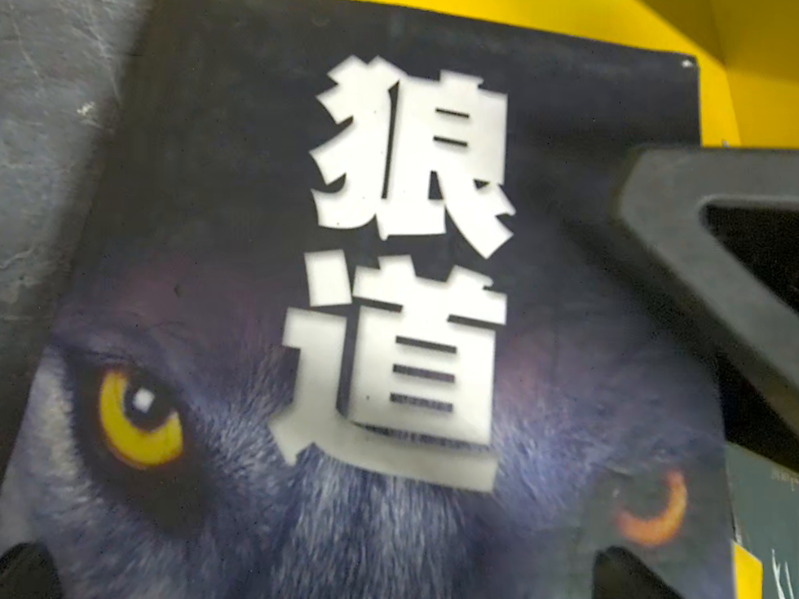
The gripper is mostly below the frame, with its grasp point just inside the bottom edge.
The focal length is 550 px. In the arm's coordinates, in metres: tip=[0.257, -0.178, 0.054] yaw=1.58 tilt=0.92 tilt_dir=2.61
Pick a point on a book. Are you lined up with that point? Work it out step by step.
Book: pixel (370, 398)
Where the gripper would land, going straight down: (287, 574)
Gap right in the image: about 0.015 m
Gap up in the image: about 0.030 m
Image right, in the arm's axes = (cos(yaw), sin(yaw)) = (cos(1.58), sin(1.58)) = (-0.009, 1.000)
Image up, in the arm's axes = (-sin(yaw), cos(yaw)) = (-1.000, -0.009)
Move = gap right * image right + gap up * image up = 0.015 * (-0.009, 1.000) + 0.030 * (-1.000, -0.009) = (-0.030, 0.015) m
New position = tip + move = (0.257, -0.178) + (-0.030, 0.015) = (0.227, -0.163) m
Length of the move = sqrt((-0.030)^2 + 0.015^2) = 0.034 m
Lined up (within 0.02 m)? 0.034 >= 0.02, so no
